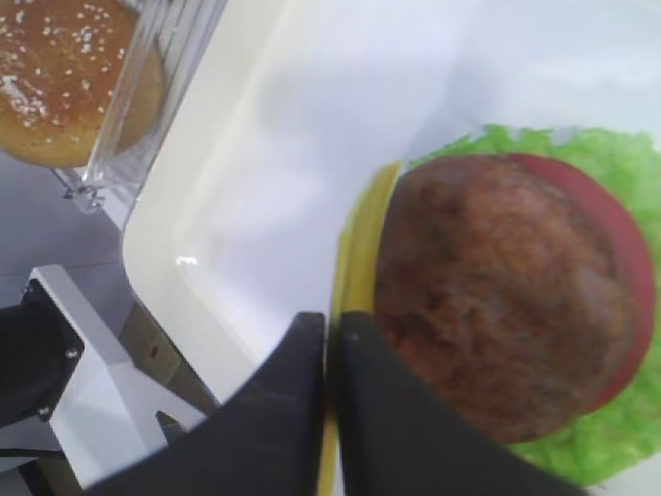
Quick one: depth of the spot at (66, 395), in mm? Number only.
476
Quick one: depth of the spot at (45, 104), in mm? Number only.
265
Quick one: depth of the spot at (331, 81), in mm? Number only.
249
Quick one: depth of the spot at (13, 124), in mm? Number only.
266
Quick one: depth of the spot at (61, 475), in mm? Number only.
2080
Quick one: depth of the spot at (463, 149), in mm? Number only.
190
